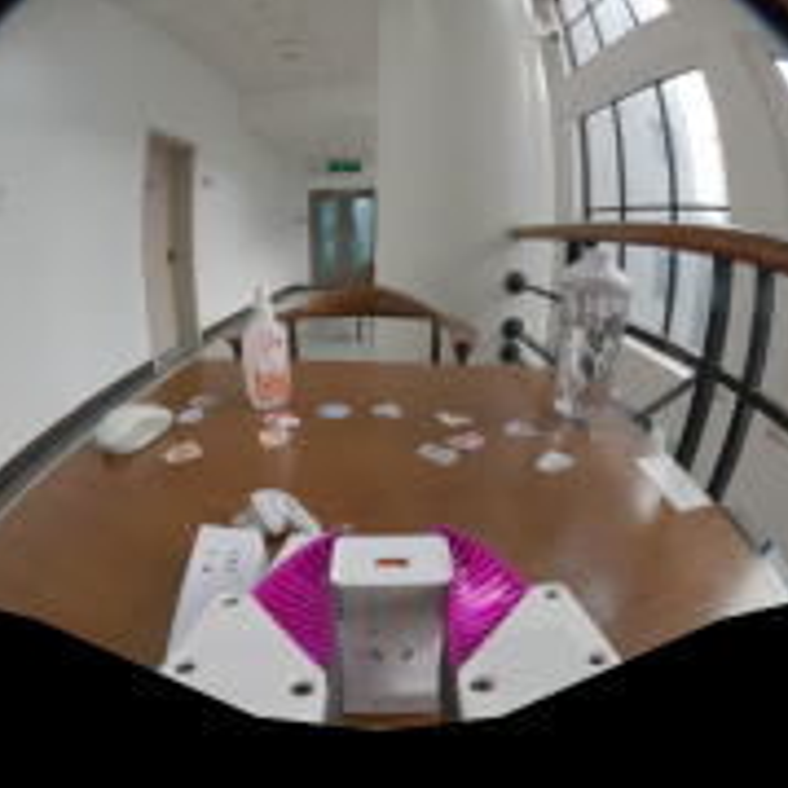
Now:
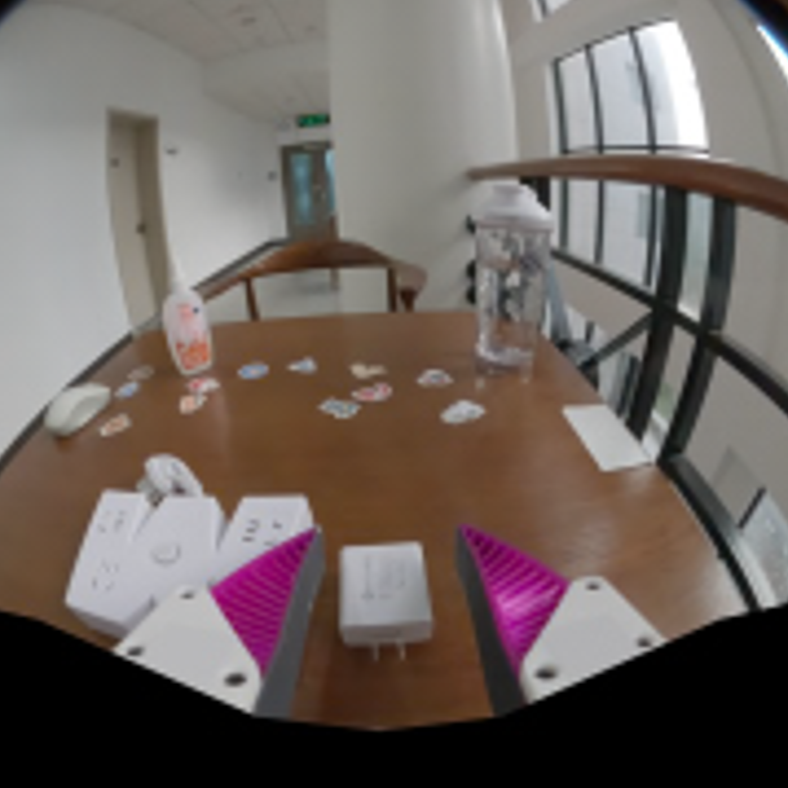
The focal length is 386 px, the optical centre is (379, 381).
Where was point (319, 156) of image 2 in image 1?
[347, 204]
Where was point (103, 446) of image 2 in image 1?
[171, 473]
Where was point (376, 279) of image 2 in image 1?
[418, 332]
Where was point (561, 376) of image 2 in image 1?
[626, 432]
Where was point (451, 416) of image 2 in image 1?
[545, 464]
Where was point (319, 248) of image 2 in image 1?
[367, 296]
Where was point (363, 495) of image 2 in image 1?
[486, 537]
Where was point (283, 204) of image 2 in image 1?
[309, 250]
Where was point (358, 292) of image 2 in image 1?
[395, 343]
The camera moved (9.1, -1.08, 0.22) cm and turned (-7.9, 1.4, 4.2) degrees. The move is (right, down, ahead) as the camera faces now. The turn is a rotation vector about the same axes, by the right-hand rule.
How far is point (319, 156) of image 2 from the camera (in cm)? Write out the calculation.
In image 1: (347, 204)
Lens distortion: too large to triangulate
Estimated depth ≈ 635.5 cm
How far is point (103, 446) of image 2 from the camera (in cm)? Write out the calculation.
In image 1: (171, 473)
Lens distortion: too large to triangulate
Estimated depth ≈ 32.7 cm
